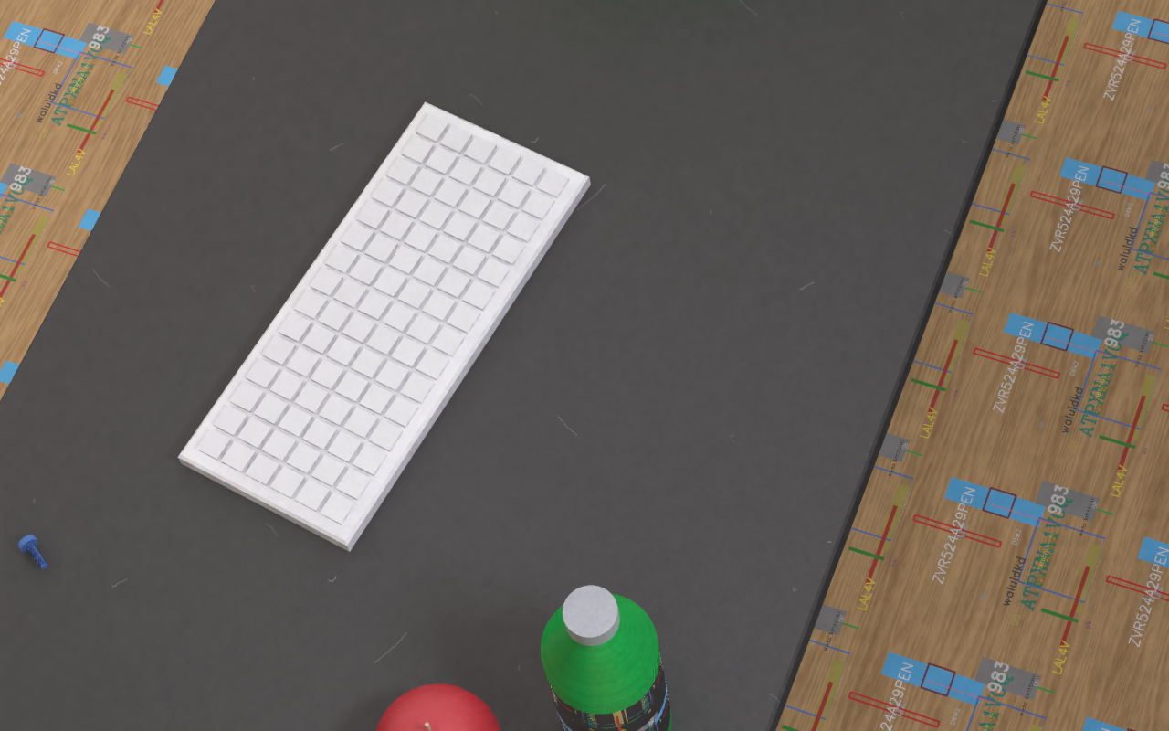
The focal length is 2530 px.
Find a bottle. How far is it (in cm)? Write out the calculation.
Pixel: (605, 664)
Edges: (546, 673), (660, 652)
Apparent size = sqrt((660 - 546)^2 + (673 - 652)^2) = 116 px
Actual size ≈ 6.4 cm
Distance from the camera = focal length * actual size / apparent size = 2530 * 6.4 / 116 = 139.6 cm
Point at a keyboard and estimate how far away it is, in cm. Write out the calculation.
Pixel: (384, 325)
Edges: (262, 505), (504, 138)
Apparent size = sqrt((504 - 262)^2 + (505 - 138)^2) = 440 px
Actual size ≈ 30.1 cm
Distance from the camera = focal length * actual size / apparent size = 2530 * 30.1 / 440 = 173.1 cm
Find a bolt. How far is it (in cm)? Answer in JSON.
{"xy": [30, 547], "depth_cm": 160.3}
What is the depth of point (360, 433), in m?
1.608
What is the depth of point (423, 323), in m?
1.640
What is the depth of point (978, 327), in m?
2.395
